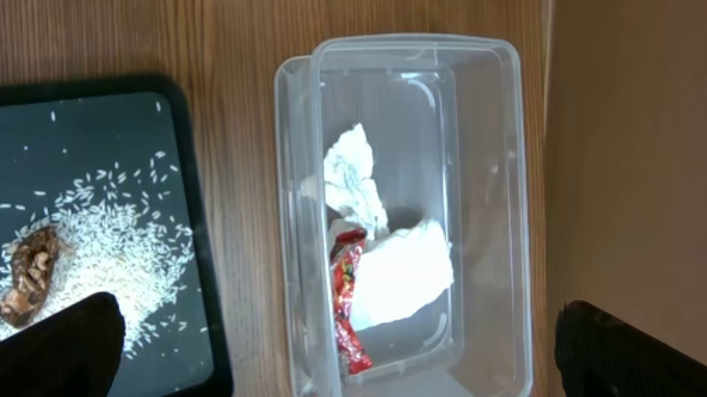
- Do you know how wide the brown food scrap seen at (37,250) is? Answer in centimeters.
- It's about 2.7 centimeters across.
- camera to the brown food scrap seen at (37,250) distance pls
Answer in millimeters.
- The depth is 320 millimeters.
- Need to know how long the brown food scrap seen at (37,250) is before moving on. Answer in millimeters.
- Around 72 millimeters, longest side.
